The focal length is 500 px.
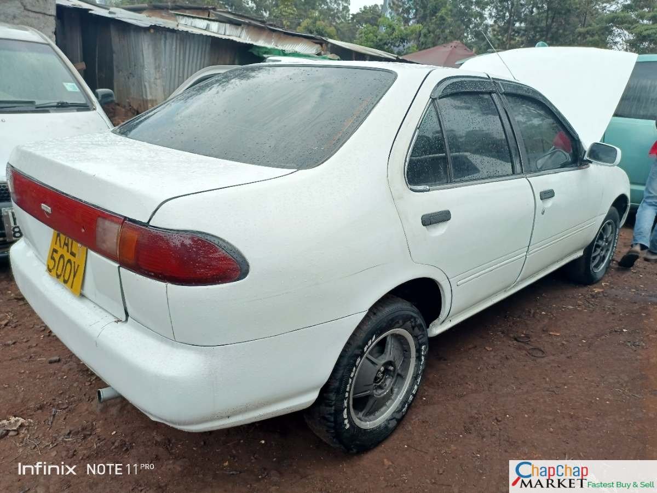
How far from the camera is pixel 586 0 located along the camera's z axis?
26.1 meters

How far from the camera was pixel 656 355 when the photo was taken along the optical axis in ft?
10.2

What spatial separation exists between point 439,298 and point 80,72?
10720 mm

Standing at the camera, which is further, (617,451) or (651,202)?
(651,202)

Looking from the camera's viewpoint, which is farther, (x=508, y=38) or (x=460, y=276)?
(x=508, y=38)

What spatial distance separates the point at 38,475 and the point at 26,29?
487 cm

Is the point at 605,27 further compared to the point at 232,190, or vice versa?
the point at 605,27

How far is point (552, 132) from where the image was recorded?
3199mm

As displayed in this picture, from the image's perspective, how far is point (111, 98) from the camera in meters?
5.13

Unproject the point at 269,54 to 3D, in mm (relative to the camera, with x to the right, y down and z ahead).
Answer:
(-1442, -4657, 12070)

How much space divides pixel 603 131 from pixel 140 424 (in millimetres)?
4122

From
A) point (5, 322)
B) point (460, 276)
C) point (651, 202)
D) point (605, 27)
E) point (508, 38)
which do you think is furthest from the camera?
point (508, 38)

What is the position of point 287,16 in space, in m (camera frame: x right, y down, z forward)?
(-2.40, -13.53, 29.23)

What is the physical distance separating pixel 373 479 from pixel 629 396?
158 cm

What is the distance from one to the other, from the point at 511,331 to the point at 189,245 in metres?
2.57

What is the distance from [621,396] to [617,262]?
2.50 metres

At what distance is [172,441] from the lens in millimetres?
2195

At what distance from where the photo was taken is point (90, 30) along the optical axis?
34.8 feet

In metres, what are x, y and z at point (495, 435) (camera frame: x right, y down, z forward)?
(0.79, 0.89, 2.35)

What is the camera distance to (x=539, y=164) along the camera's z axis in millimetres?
2984

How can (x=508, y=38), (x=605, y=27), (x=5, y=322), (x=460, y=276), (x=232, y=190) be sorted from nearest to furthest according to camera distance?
1. (x=232, y=190)
2. (x=460, y=276)
3. (x=5, y=322)
4. (x=605, y=27)
5. (x=508, y=38)

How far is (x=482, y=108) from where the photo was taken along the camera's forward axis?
103 inches

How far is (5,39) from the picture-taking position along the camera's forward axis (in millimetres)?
4562
